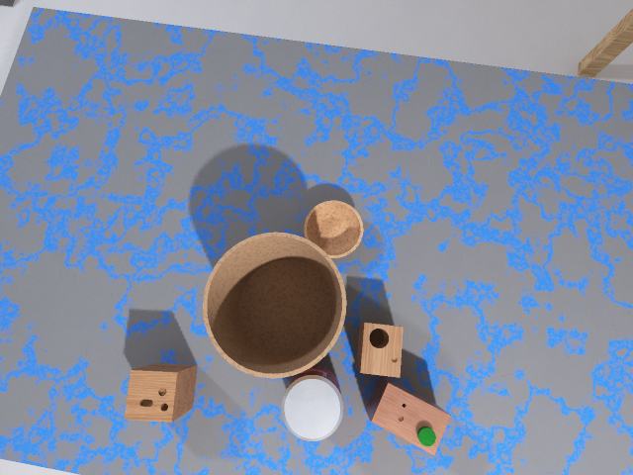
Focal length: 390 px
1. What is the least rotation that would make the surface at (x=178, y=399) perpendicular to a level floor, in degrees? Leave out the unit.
1
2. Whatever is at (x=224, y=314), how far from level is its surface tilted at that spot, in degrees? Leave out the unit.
87
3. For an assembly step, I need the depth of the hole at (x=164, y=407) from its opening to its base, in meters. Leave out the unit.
0.009
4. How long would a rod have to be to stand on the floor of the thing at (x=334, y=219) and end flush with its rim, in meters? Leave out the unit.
0.030
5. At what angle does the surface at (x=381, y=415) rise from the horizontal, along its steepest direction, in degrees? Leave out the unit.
1
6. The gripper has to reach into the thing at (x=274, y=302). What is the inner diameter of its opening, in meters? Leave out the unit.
0.157
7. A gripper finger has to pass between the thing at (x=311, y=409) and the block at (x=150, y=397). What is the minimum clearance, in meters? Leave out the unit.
0.139
